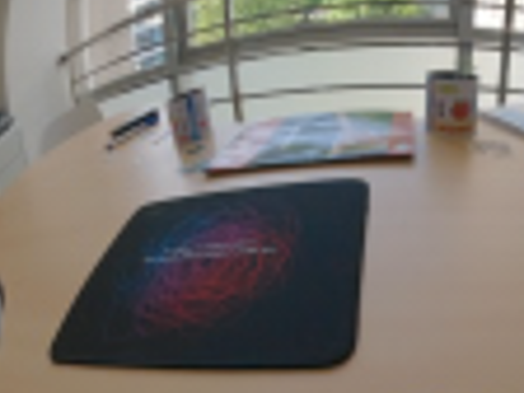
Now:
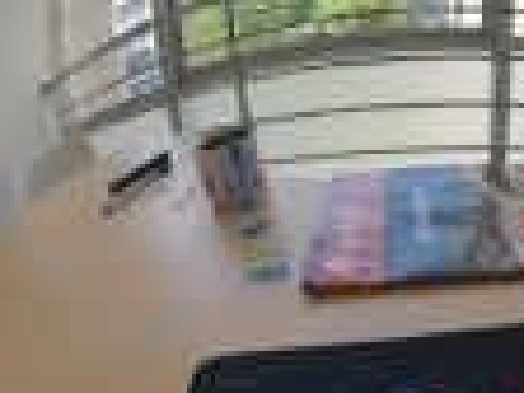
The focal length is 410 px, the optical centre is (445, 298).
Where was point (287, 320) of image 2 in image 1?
[190, 187]
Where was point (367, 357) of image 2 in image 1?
[217, 198]
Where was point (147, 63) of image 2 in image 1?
[156, 40]
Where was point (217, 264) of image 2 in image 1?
[166, 167]
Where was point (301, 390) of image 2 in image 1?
[180, 211]
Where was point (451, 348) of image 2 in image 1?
[260, 192]
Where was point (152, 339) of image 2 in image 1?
[119, 202]
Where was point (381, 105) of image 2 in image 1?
[353, 86]
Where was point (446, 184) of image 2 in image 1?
[318, 122]
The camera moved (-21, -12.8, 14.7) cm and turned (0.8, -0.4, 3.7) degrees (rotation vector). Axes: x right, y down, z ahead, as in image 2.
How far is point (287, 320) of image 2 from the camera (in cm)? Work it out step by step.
Same point in image 1: (190, 187)
Lens distortion: too large to triangulate
Depth ≈ 28.6 cm
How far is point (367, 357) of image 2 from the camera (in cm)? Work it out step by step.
Same point in image 1: (217, 198)
Lens distortion: too large to triangulate
Depth ≈ 25.7 cm
